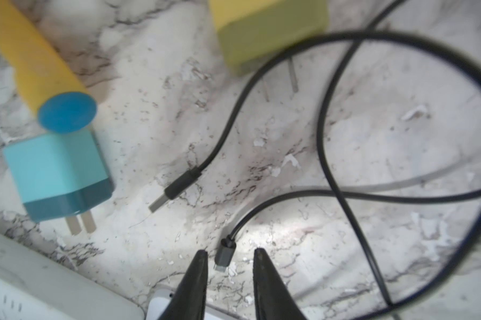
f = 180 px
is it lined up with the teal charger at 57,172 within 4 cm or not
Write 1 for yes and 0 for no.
0
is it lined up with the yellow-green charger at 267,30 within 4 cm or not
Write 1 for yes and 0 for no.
0
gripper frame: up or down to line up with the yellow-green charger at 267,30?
Move up.
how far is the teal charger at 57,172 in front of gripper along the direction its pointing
Roughly 2.0 cm ahead of the tips.
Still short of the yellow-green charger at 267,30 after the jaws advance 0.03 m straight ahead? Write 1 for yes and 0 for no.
0
